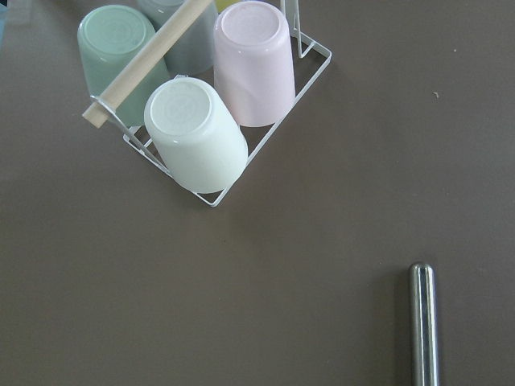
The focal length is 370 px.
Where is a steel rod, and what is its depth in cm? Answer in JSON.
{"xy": [423, 322], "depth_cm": 37.3}
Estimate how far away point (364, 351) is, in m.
0.377
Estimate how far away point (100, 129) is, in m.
0.441
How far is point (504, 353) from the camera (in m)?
0.372
